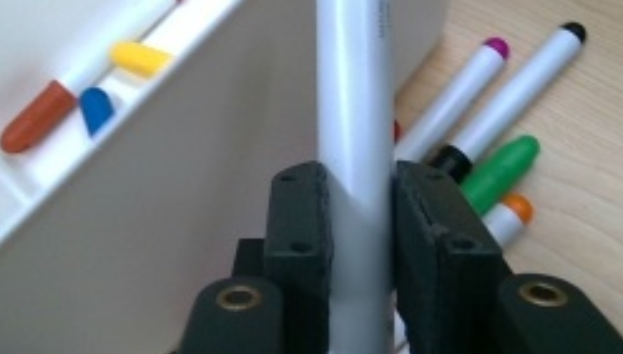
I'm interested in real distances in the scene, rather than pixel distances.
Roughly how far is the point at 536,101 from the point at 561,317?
0.710ft

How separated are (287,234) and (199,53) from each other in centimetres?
6.8

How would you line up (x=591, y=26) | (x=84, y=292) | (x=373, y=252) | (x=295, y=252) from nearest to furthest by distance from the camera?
1. (x=295, y=252)
2. (x=373, y=252)
3. (x=84, y=292)
4. (x=591, y=26)

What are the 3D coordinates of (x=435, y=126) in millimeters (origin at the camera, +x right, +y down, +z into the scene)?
(57, -23, 250)

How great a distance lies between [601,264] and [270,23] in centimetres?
17.6

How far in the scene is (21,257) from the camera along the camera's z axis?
0.12 m

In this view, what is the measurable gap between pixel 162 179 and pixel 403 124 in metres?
0.15

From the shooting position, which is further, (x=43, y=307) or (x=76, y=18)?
(x=76, y=18)

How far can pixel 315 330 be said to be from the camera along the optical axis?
75 mm

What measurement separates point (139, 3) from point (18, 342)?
0.694 feet

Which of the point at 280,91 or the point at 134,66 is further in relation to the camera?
the point at 134,66

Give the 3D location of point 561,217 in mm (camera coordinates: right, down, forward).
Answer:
(109, 18, 239)

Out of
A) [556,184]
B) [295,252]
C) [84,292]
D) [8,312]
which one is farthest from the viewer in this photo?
[556,184]

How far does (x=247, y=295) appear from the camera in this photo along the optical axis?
7.1cm

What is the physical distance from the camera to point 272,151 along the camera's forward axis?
19.4cm

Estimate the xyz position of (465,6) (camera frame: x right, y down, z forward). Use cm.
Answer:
(8.1, -9.0, 28.5)

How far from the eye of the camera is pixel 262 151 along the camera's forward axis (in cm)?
18.7

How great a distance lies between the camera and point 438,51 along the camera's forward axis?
27.9 cm

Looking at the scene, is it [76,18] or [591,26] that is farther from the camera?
[76,18]

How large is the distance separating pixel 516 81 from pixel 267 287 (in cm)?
21.3

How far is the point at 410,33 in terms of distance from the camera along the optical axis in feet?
0.76

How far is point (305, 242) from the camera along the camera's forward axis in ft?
0.25

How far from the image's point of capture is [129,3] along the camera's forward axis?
0.31 m
